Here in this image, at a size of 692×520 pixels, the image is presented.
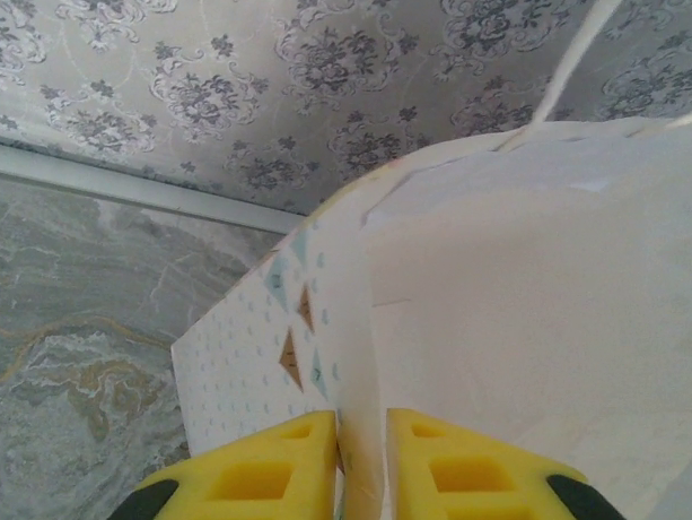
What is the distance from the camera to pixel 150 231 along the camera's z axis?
0.330m

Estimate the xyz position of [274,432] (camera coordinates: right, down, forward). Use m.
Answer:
(-0.013, 0.031, 0.078)

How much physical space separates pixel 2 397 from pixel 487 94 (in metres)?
0.339

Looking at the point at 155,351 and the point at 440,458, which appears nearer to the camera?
the point at 440,458

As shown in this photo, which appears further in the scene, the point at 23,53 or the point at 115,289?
the point at 115,289

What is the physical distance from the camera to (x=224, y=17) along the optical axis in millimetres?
219

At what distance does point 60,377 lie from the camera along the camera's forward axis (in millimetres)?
277

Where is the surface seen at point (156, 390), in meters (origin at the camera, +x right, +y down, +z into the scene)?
(-0.128, 0.088, 0.298)

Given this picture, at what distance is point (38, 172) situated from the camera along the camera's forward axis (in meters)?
0.316

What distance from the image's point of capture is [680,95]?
259mm

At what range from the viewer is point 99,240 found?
1.026 feet

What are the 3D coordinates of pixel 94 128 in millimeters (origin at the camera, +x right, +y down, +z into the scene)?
(-170, -89, 300)

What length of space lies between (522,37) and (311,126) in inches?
5.30

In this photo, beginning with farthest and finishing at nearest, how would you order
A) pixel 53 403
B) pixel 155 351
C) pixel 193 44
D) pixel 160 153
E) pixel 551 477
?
pixel 160 153, pixel 155 351, pixel 53 403, pixel 193 44, pixel 551 477

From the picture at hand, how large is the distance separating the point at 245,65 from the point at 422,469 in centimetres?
23.9

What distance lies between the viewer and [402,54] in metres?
0.237

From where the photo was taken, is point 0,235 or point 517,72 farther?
point 0,235

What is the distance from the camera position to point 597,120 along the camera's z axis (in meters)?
0.280

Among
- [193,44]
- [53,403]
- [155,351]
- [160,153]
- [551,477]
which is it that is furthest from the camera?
[160,153]

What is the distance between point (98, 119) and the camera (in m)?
0.291

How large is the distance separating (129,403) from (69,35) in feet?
0.715

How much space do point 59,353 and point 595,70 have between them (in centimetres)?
36.3

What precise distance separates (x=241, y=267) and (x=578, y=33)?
26.8 centimetres
